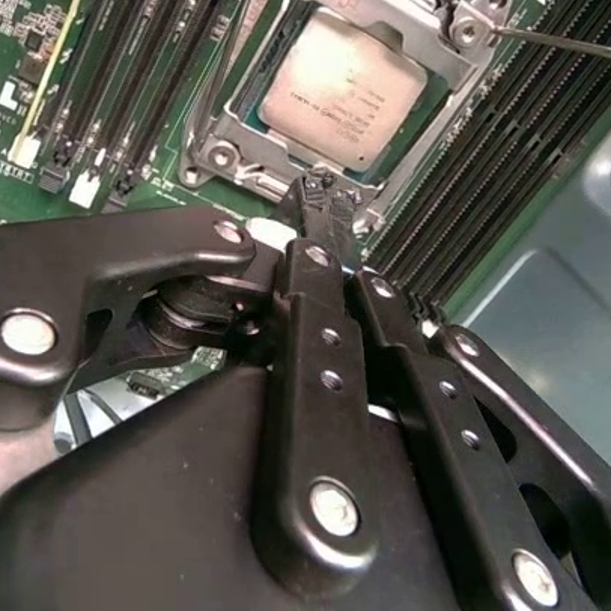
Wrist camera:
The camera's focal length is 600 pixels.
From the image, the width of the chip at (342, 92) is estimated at forty-two millimetres.
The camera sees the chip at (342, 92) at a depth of one hundred eighty-one millimetres.
